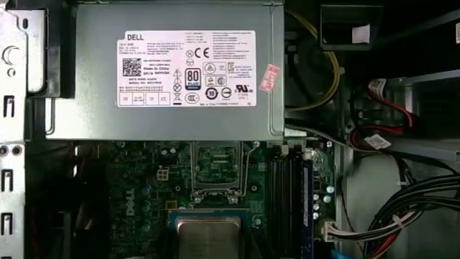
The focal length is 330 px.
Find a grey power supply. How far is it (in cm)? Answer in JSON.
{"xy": [174, 41], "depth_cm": 18.7}
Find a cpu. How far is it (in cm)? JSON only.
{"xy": [209, 250], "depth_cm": 15.0}
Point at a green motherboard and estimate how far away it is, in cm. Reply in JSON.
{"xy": [141, 190], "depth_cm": 31.9}
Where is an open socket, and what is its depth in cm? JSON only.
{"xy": [217, 168], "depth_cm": 32.8}
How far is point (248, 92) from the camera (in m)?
0.19
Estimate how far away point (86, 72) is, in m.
0.19
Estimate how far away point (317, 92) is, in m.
0.34
